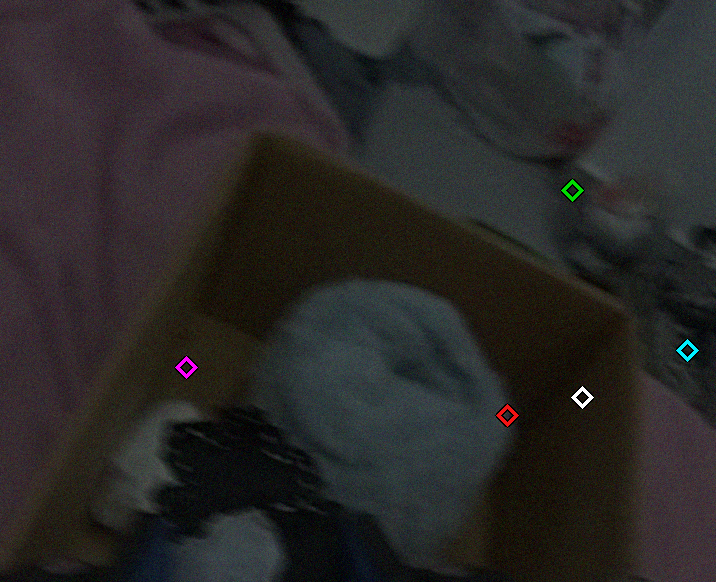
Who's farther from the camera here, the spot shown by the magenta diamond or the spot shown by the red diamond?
the spot shown by the magenta diamond
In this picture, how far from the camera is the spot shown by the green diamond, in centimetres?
133.9 centimeters
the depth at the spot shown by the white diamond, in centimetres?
28.9 centimeters
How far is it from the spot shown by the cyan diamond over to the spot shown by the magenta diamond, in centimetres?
100.4 centimeters
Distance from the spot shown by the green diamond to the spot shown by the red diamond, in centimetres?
114.9 centimeters
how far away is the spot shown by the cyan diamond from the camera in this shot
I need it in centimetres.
113.6 centimeters
